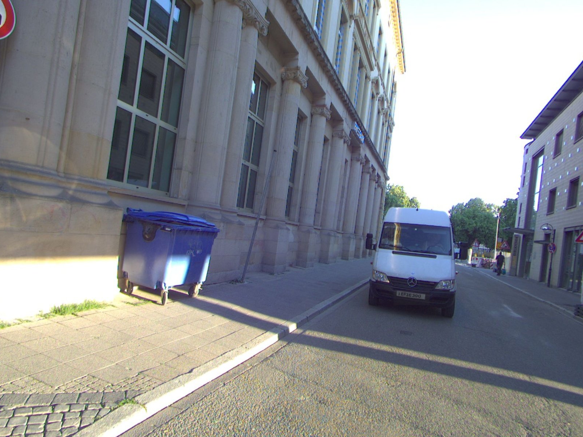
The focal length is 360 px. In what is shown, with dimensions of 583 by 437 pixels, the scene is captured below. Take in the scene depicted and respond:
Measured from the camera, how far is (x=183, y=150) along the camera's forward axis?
723 centimetres

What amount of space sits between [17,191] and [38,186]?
0.21 metres

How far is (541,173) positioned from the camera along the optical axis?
25.9 meters

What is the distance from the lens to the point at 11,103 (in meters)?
3.92

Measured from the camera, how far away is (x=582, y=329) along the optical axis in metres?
9.04

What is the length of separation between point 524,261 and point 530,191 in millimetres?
5491

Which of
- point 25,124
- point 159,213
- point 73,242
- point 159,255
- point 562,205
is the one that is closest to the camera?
point 25,124

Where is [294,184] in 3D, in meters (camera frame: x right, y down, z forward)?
(0.13, -1.24, 13.51)

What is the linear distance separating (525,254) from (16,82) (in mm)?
33094

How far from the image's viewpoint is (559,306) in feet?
42.0

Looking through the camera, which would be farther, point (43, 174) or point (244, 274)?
point (244, 274)

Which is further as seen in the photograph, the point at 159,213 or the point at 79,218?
the point at 159,213

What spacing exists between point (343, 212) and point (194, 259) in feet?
50.5

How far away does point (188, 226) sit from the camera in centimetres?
584

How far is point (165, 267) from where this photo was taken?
537 cm

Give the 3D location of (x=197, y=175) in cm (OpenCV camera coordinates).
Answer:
(-192, -84, 739)

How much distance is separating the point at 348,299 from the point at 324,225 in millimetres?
7371

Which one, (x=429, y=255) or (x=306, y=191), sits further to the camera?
(x=306, y=191)

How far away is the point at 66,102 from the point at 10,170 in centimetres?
110

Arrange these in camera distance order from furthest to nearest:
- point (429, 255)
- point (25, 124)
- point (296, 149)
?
point (296, 149) → point (429, 255) → point (25, 124)

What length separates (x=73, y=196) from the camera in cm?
454

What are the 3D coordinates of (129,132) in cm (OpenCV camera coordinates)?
(-273, -139, 614)

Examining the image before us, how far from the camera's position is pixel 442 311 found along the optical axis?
857 cm
